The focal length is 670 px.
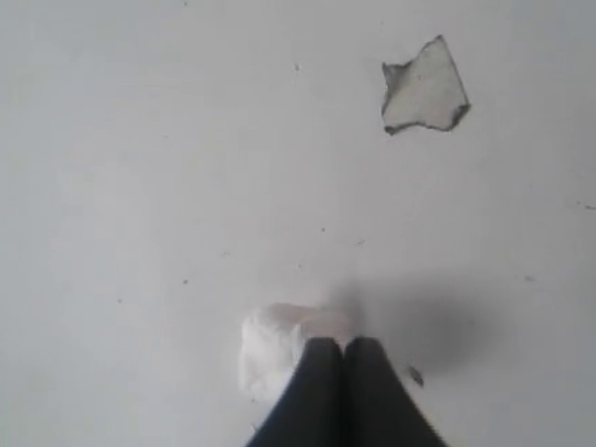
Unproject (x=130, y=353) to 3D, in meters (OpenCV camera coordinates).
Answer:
(-0.041, 0.032, 0.170)

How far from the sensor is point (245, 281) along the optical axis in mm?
167

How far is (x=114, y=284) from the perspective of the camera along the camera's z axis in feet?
0.554

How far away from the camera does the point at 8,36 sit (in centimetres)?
16.7

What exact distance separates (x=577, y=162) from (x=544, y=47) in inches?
1.13

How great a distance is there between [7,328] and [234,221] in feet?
0.202

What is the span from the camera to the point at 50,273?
6.69 inches

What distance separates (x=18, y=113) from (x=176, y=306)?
0.060m

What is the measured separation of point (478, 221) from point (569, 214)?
2.2cm

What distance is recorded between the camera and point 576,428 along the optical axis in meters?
0.163

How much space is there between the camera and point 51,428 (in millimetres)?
172

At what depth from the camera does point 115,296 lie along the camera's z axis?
0.555 ft

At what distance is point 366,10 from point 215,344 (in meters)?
0.089

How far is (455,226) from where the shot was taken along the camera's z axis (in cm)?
16.3

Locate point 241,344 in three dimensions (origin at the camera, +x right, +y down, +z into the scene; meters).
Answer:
(-0.014, 0.030, 0.168)

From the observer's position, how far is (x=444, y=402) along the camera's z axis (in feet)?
0.542

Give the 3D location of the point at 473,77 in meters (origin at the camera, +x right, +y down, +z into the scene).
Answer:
(0.042, -0.035, 0.160)

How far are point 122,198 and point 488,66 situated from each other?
9.4cm
